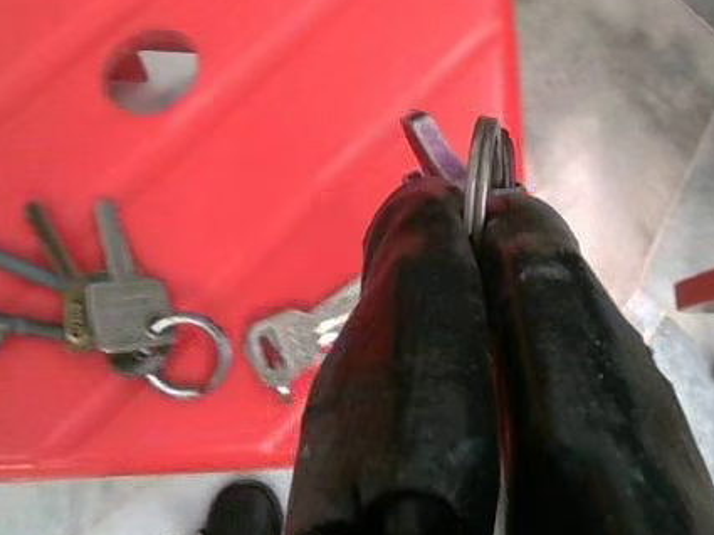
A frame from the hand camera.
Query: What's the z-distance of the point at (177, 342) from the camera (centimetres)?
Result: about 21.6 centimetres
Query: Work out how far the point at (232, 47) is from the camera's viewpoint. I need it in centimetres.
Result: about 23.4 centimetres
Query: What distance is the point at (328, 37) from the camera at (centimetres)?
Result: about 23.6 centimetres
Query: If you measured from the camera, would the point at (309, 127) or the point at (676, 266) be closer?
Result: the point at (309, 127)
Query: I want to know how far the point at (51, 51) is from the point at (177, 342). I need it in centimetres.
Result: about 10.6 centimetres
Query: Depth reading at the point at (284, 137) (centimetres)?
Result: about 23.0 centimetres
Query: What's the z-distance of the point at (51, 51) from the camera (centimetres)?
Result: about 23.0 centimetres
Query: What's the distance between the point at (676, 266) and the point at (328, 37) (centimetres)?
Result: about 58.6 centimetres
